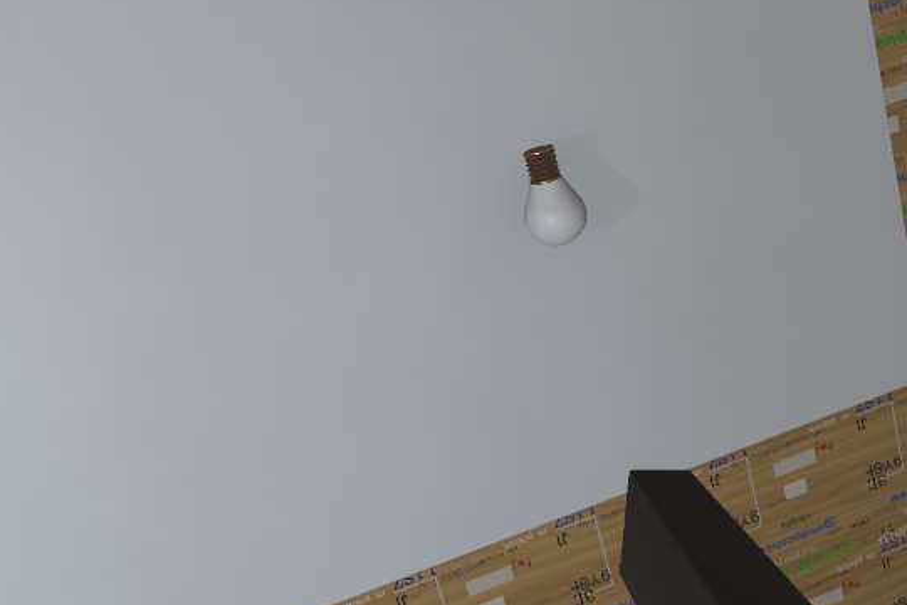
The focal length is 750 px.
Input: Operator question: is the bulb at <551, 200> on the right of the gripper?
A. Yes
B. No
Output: A
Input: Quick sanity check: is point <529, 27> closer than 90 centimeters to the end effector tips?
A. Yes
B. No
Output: A
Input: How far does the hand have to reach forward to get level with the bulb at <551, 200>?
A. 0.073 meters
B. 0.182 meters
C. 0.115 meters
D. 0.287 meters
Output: D
